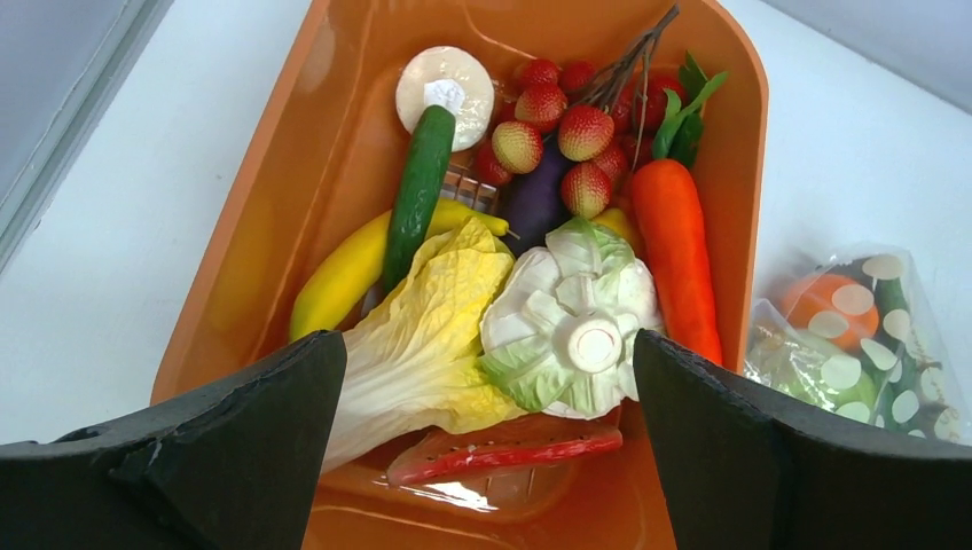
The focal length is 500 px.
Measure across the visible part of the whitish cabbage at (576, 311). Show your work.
Real size ≈ 12.3 cm
Edge pixels: (542, 410), (606, 228)
Size in the image = √((606 − 542)² + (410 − 228)²) = 193 px
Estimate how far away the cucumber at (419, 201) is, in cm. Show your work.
Real size ≈ 2.9 cm
Edge pixels: (396, 195), (436, 206)
Size in the image = √((436 − 396)² + (206 − 195)²) = 41 px
Distance from the camera = focal length × real size ÷ size in the image = 500 × 2.9 ÷ 41 = 35.4 cm
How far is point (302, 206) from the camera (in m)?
0.325
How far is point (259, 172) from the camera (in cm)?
23.6
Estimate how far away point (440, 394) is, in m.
0.304
